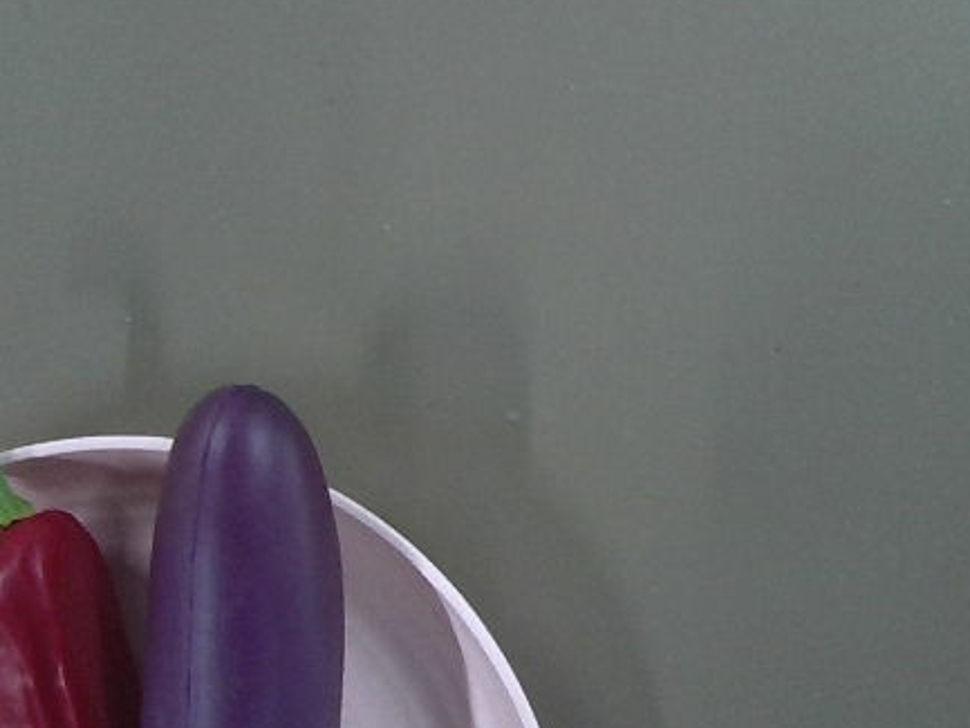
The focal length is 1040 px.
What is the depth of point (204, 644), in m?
0.20
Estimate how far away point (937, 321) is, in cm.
26.1
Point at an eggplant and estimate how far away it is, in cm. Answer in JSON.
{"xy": [245, 650], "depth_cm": 19.7}
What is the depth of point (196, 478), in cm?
20.4
